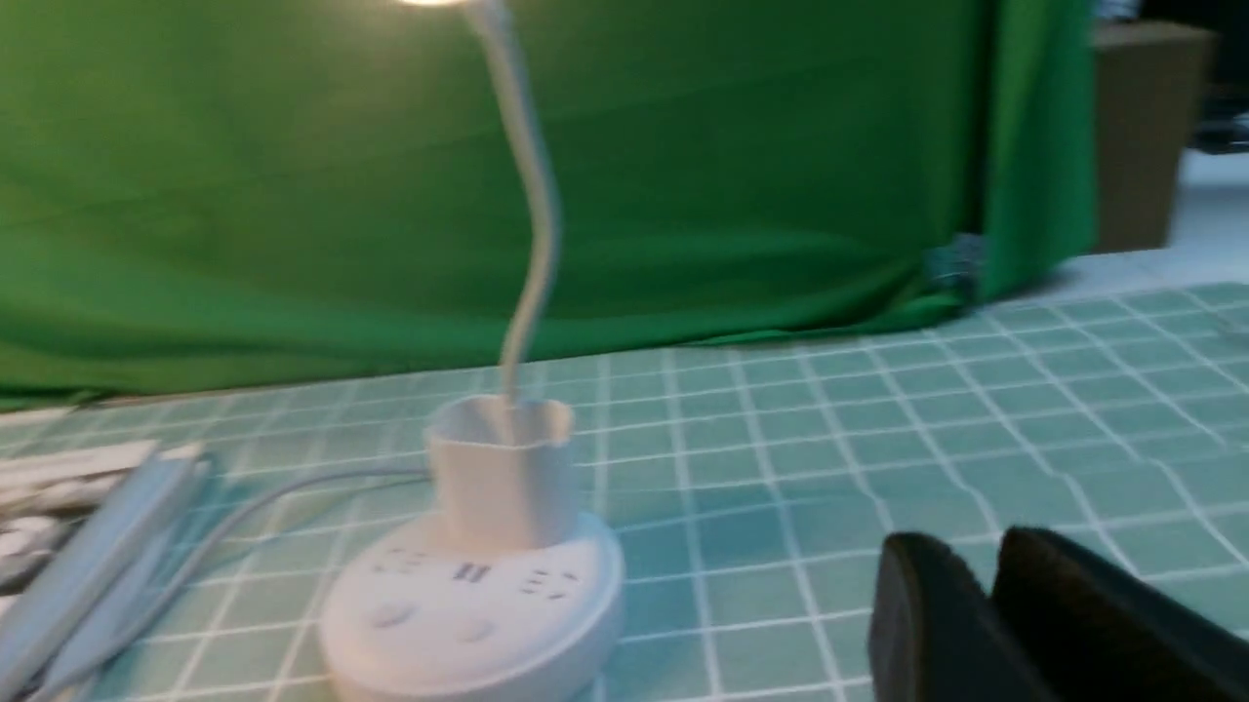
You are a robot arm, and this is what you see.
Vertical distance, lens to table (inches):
11
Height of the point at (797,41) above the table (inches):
8
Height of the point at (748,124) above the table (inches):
6
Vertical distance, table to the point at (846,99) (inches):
6
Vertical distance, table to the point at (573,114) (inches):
7
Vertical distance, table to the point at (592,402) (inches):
0
